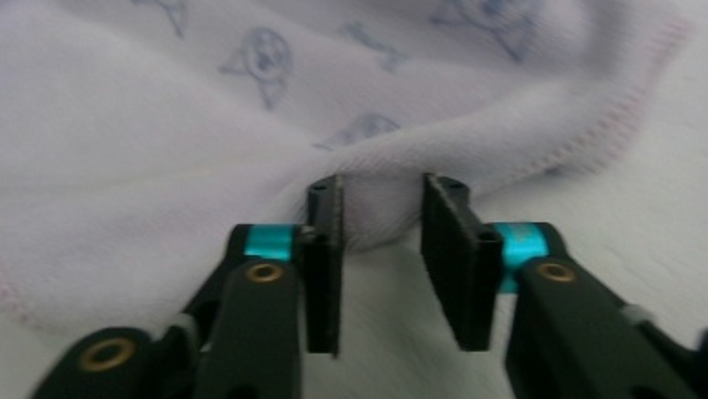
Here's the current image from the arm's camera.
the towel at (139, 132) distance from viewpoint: 12.5cm.
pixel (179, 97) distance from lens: 13.1cm.
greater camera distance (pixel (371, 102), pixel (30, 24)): Pixel (30, 24).
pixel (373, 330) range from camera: 10.1cm.
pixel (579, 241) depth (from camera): 11.1cm.
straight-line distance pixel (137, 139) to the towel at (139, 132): 0.3cm.
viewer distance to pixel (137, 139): 12.4cm.
